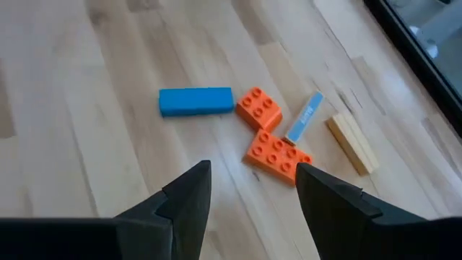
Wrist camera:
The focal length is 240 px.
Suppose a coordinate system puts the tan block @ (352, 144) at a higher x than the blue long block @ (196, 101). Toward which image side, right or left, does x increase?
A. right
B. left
A.
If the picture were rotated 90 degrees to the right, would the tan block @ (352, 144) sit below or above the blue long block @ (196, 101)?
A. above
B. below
B.
